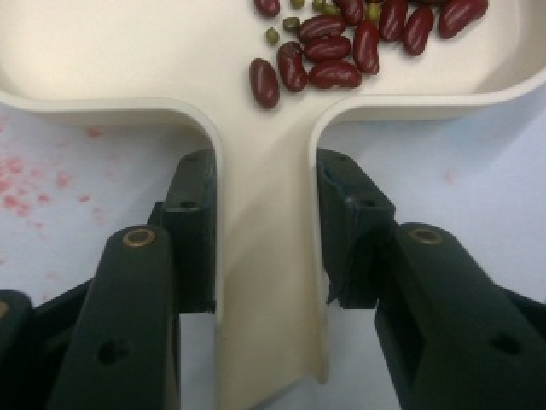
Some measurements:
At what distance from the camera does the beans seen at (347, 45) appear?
10 cm

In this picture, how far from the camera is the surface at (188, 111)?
8 cm

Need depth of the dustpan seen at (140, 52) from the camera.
10 cm

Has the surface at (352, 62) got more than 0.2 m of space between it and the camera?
No

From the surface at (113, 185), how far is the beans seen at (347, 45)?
8 cm

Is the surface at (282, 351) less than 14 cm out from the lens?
Yes

